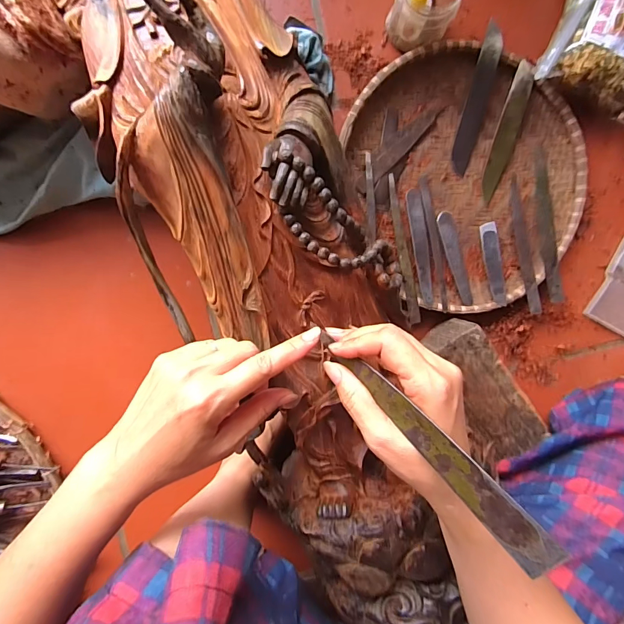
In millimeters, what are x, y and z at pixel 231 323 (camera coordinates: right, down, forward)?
(-64, 9, 297)

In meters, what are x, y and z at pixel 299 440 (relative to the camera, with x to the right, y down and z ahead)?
(-0.011, 0.114, 0.330)

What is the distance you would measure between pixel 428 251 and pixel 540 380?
0.26 metres

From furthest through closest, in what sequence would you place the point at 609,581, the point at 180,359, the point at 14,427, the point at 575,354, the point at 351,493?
1. the point at 575,354
2. the point at 14,427
3. the point at 609,581
4. the point at 351,493
5. the point at 180,359

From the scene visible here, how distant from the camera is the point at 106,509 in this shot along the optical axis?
0.772ft

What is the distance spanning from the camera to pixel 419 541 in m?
0.32

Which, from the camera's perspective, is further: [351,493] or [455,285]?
[455,285]

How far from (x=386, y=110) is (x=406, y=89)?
0.04 m

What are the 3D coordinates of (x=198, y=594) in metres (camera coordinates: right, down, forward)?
(-0.048, 0.121, 0.160)

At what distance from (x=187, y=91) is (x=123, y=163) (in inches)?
2.60

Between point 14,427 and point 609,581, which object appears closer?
point 609,581

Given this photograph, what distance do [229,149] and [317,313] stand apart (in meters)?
0.14

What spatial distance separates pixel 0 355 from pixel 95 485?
38.1cm

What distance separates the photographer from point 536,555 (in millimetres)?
183

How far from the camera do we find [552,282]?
0.51 meters

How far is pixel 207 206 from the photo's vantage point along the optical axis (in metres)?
0.26

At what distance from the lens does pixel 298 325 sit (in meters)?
0.30

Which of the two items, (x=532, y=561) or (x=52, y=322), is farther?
(x=52, y=322)

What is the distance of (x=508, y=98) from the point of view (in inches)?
19.54

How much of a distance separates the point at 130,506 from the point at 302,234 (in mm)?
213

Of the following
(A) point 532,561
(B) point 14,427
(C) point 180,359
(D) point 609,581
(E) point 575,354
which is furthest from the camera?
(E) point 575,354

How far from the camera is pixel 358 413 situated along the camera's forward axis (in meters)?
0.24

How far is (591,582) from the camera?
15.42 inches
